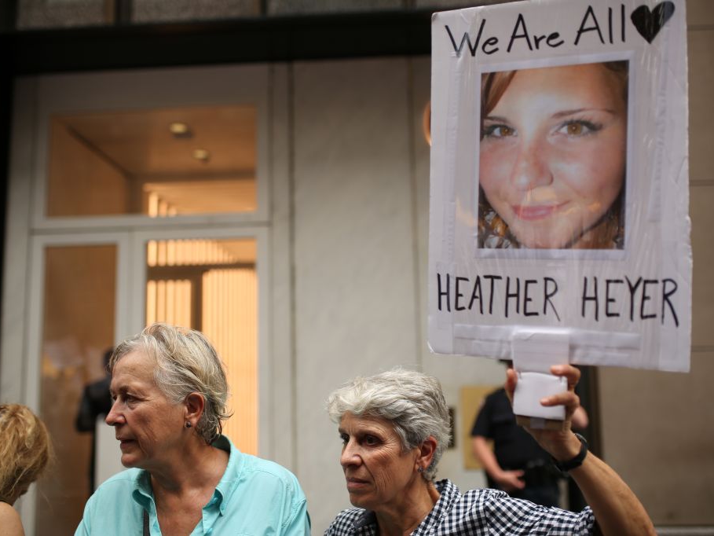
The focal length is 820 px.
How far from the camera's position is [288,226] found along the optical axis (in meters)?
6.90

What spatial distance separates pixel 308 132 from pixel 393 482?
4.82m

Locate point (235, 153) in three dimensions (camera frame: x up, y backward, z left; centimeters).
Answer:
(99, -710, 106)

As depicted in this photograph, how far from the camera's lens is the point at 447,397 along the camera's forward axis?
6471 mm

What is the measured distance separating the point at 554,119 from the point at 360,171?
189 inches

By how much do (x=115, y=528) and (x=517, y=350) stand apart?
1459 mm

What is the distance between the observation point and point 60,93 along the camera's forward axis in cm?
728

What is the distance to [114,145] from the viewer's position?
7.33m

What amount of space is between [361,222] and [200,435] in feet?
14.0

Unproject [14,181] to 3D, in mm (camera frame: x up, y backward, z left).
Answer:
(763, -7160, 3009)

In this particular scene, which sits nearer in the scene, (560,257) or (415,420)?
(560,257)

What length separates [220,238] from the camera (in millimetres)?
6999

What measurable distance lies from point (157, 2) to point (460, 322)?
5409 millimetres

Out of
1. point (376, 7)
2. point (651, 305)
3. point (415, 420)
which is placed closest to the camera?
point (651, 305)

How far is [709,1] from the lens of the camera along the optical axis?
5.95 meters

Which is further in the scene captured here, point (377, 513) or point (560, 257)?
point (377, 513)

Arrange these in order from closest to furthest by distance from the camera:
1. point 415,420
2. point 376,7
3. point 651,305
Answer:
point 651,305 → point 415,420 → point 376,7

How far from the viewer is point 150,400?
2635 millimetres

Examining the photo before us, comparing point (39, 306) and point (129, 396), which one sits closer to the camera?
point (129, 396)

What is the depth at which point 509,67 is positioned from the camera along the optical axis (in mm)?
2256

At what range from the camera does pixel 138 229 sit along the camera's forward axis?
23.2 ft

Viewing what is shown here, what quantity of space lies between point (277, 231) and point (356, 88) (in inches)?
55.5

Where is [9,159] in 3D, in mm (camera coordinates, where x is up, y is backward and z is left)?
(960, -7186, 3069)
